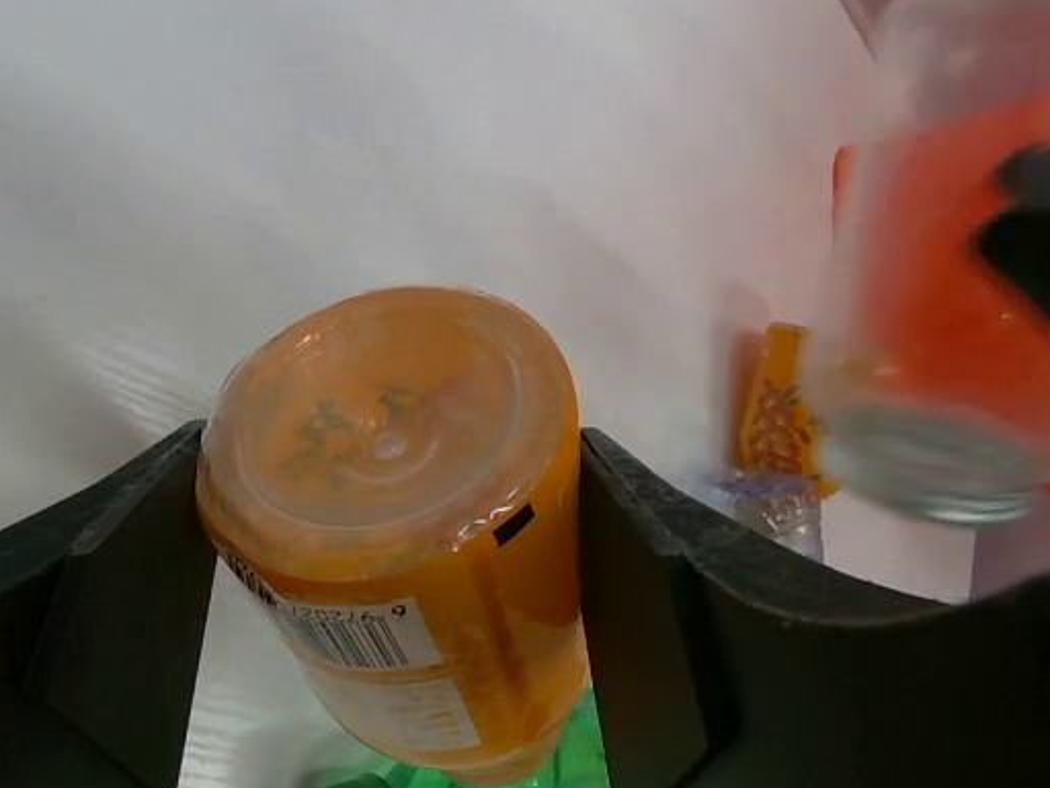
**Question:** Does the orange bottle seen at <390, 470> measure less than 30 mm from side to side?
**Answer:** No.

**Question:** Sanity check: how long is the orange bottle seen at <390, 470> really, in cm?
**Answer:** 8

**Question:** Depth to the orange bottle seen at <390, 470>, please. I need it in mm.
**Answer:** 115

